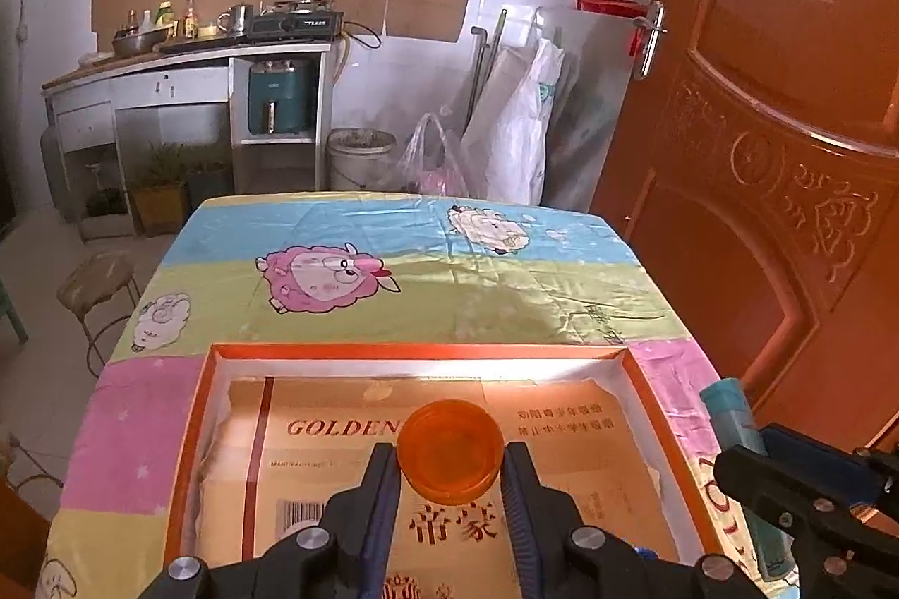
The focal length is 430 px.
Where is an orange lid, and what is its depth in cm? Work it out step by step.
Location: (450, 444)
Edge pixels: (450, 399), (450, 504)
Span in the image = 504 − 399 = 105 px
Actual span ≈ 3.1 cm
Distance from the camera = focal length × actual span / span in the image = 430 × 3.1 / 105 = 12.7 cm
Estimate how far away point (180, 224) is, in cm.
144.6
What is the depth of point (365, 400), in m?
0.28
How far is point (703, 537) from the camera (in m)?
0.21
